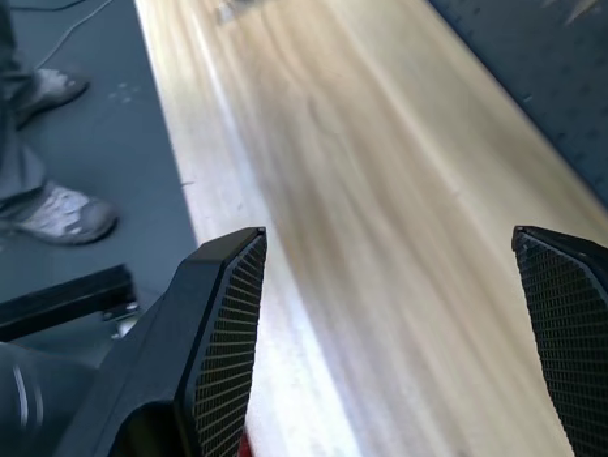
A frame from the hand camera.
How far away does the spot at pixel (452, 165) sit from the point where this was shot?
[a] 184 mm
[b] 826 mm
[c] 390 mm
c
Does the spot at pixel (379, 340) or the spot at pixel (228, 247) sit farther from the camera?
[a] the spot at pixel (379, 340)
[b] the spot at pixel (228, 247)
a
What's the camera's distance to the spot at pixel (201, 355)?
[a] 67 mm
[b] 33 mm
a
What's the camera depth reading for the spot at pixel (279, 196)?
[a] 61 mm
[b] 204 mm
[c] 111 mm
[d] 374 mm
d
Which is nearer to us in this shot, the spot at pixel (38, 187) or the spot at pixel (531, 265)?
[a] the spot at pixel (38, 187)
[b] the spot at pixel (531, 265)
b
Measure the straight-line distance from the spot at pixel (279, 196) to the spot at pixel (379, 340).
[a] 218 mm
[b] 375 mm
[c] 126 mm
c
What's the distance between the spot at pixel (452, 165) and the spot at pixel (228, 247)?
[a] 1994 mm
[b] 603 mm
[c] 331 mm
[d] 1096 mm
c
